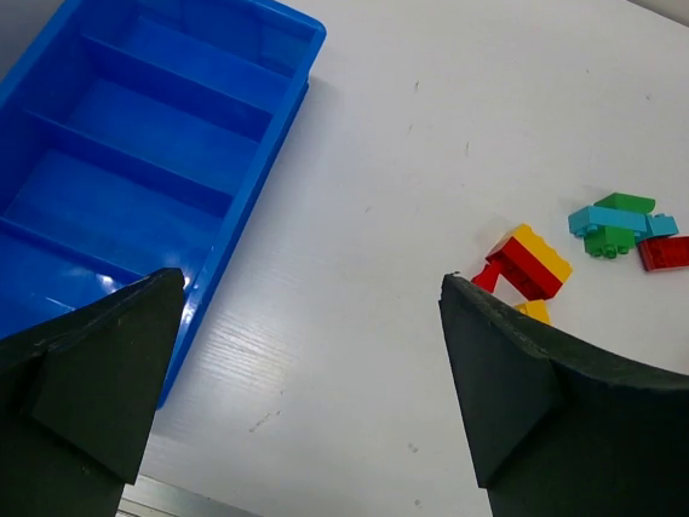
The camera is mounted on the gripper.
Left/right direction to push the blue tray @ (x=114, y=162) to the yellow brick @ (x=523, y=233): right.
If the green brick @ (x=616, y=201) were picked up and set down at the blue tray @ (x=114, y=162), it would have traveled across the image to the left.
